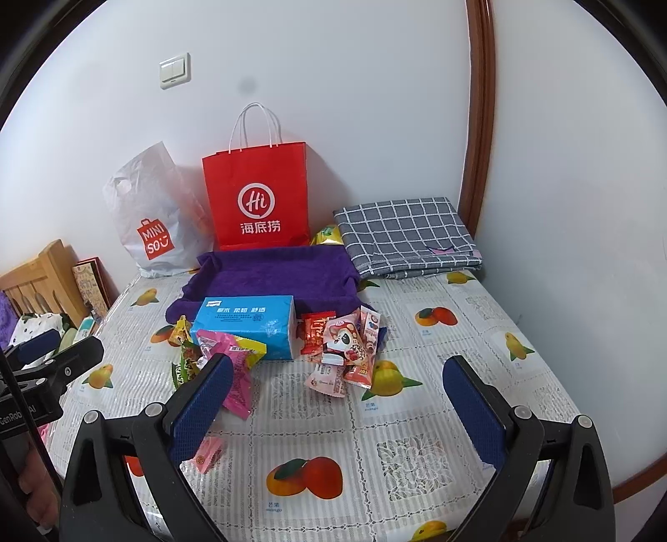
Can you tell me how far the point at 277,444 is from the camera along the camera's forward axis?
0.252m

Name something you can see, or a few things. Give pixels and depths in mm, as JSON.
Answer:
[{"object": "red packet", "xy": [316, 333], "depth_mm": 385}]

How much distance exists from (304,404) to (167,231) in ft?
1.614

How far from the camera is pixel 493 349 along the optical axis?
14.20 inches

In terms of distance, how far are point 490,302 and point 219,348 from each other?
0.504 meters

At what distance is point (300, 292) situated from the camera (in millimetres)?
500

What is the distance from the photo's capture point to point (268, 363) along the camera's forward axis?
35.9 centimetres

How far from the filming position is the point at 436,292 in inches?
19.92

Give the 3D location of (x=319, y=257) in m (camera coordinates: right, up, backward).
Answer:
(-0.045, 0.061, -0.595)

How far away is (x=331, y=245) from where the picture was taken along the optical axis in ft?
1.952

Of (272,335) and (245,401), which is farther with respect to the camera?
(272,335)

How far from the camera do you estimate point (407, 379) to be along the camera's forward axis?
0.334m

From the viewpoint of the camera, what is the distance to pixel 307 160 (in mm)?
591

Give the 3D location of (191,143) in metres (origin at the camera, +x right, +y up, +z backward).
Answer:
(-0.375, 0.357, -0.506)

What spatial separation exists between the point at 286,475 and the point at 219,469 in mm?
80

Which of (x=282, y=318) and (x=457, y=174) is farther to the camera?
(x=457, y=174)

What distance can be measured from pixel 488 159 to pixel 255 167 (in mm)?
607

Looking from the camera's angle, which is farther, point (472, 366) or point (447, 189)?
point (447, 189)
